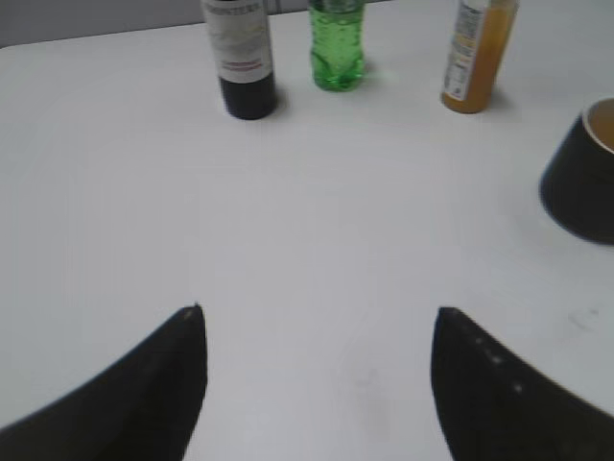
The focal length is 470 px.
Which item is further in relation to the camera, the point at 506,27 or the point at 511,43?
the point at 511,43

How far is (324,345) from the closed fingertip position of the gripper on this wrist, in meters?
0.261

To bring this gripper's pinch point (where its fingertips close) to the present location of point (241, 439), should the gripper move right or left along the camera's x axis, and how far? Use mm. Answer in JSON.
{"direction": "left", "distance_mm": 50}

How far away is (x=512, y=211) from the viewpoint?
45.1 centimetres

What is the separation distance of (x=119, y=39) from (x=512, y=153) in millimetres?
557

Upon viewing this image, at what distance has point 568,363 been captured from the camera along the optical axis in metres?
0.355

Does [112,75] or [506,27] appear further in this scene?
[112,75]

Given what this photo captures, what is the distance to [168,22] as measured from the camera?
0.707 m

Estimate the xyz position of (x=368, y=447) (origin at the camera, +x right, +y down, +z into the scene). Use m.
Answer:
(0.040, 0.157, 0.323)

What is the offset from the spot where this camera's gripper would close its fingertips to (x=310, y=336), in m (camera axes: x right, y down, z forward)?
(-0.002, 0.063, 0.257)

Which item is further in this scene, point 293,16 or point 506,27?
point 293,16

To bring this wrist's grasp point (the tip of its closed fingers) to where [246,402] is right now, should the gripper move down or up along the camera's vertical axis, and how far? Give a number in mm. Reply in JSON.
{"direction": "down", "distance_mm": 103}

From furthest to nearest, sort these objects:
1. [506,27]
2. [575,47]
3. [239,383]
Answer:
1. [575,47]
2. [506,27]
3. [239,383]

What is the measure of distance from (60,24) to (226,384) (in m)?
0.596

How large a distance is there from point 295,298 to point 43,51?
54.9 centimetres

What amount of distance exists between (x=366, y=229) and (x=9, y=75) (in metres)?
0.539

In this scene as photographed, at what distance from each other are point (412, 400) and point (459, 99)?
0.350 meters

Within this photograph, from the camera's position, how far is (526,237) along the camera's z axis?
0.431 m

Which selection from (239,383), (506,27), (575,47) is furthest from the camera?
(575,47)

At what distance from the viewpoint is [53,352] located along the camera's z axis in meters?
0.377

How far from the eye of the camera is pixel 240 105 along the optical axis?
546 millimetres

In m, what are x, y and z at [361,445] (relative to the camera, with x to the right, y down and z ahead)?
(0.035, 0.156, 0.325)

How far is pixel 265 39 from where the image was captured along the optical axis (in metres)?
0.500

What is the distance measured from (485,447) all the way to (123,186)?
0.472 m

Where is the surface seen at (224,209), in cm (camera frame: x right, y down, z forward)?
(-8.5, -0.7, 46.8)

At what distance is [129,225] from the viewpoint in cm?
46.0

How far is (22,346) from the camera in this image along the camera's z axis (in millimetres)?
383
